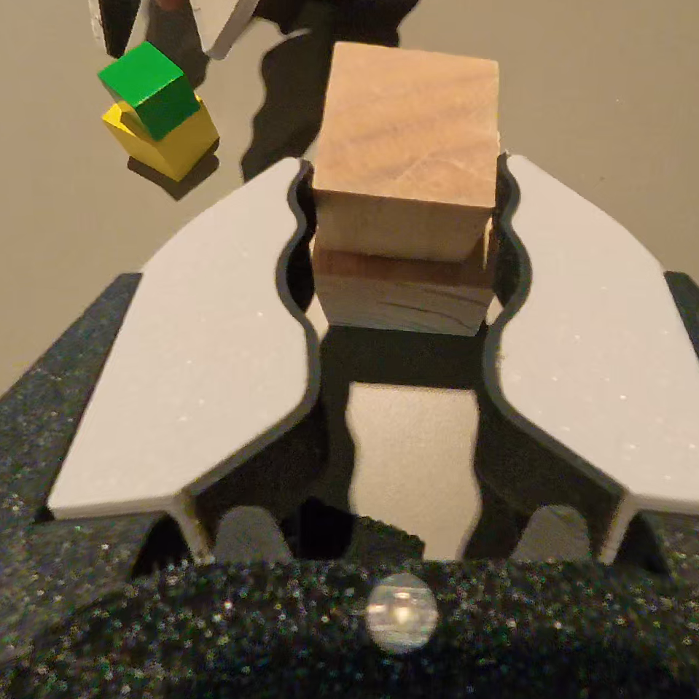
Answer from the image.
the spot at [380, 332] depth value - 20.4 centimeters.
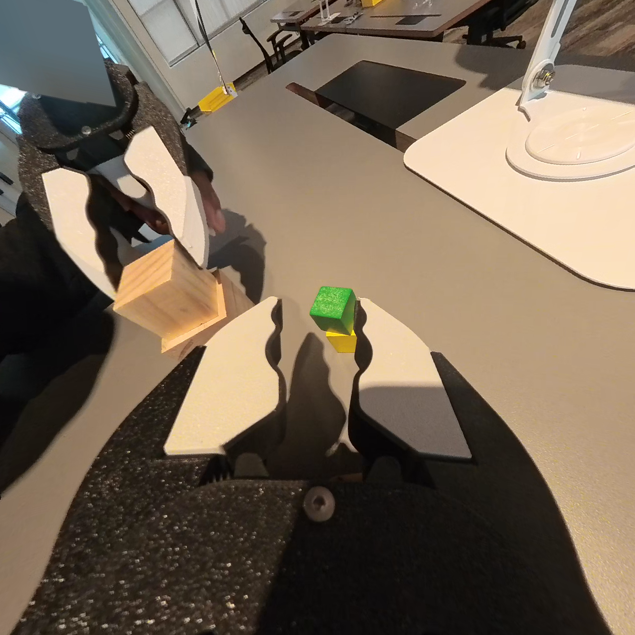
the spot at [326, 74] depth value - 47.9 centimeters.
